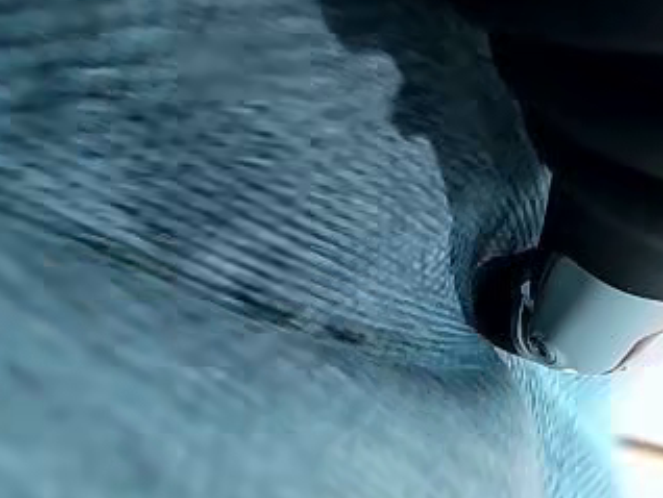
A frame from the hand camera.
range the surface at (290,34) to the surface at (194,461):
4.2 centimetres
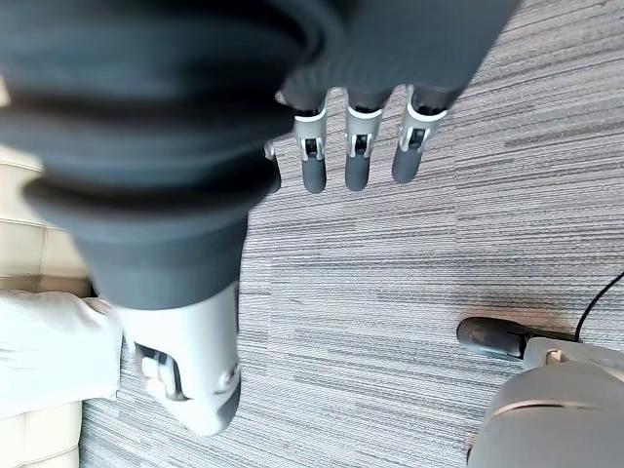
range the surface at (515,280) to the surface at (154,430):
109.3 centimetres
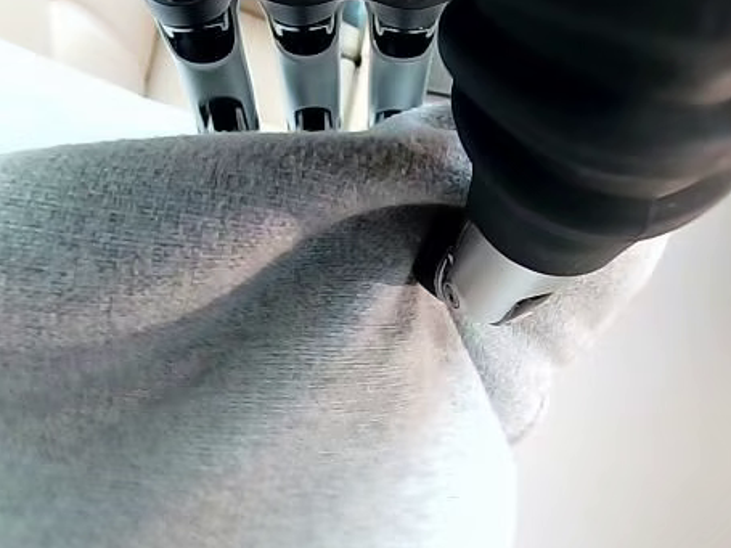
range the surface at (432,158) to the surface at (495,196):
1.4 centimetres
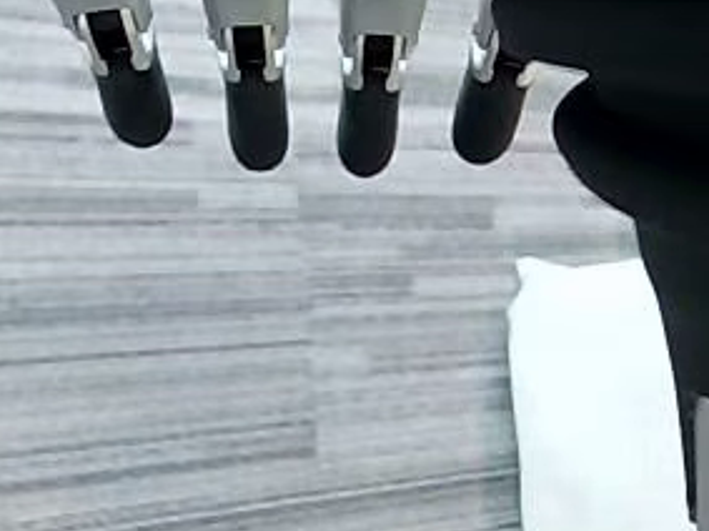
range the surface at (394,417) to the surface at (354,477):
6.4 centimetres
